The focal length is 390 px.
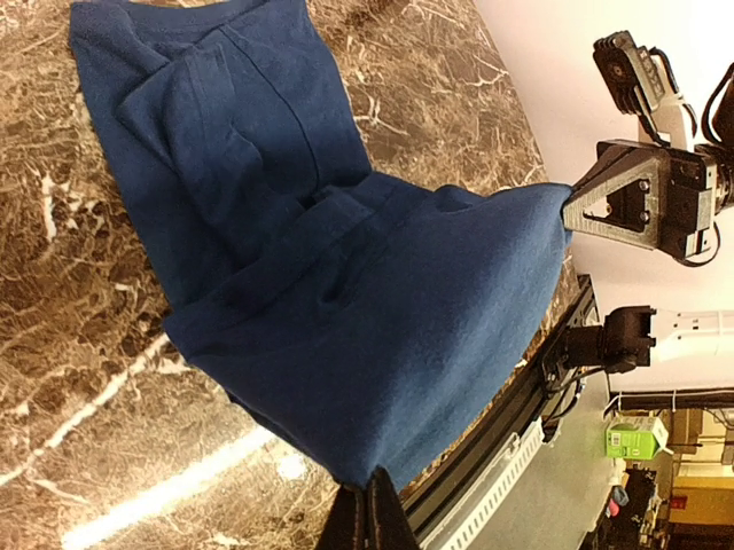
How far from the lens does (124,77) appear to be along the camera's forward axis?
19.8cm

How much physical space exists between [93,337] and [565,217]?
0.29 m

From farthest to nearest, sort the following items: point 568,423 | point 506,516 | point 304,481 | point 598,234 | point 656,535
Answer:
point 656,535 > point 568,423 > point 506,516 > point 304,481 > point 598,234

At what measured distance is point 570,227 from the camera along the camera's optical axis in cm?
21.8

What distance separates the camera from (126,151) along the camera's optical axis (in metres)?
0.20

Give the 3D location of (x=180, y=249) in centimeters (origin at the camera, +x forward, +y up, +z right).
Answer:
(22.0, 1.6, -10.6)

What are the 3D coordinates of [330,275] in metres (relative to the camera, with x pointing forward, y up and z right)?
(0.245, 0.001, -0.016)

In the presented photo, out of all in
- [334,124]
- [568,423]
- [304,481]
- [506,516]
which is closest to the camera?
[304,481]

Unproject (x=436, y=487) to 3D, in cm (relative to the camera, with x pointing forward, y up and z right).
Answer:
(33.9, -20.4, 7.7)

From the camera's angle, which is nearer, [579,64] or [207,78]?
[207,78]

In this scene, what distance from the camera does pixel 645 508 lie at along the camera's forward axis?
2.33 m

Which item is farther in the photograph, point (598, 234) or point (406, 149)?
point (406, 149)

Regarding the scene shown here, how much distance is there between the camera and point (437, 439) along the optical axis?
0.358 feet

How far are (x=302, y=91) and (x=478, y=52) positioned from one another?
1.292 ft

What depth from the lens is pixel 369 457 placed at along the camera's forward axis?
0.09m

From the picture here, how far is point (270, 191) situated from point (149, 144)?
8.8 cm

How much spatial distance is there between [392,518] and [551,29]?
779mm

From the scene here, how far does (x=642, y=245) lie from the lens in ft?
0.70

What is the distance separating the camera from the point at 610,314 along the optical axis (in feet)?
1.58

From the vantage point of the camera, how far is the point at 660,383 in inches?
24.53

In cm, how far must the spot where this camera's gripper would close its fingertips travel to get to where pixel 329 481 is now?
20.4

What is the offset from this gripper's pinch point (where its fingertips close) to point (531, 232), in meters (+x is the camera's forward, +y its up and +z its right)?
(0.076, 0.074, 0.078)

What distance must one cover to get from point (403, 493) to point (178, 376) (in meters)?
0.22

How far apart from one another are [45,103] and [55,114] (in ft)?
0.04

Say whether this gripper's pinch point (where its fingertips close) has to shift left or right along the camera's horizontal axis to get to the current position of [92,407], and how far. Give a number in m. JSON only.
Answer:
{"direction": "left", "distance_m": 0.151}

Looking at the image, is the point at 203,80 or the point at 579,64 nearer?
the point at 203,80

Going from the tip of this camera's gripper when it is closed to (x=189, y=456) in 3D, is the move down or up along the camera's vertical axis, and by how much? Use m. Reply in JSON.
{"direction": "down", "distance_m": 0.056}
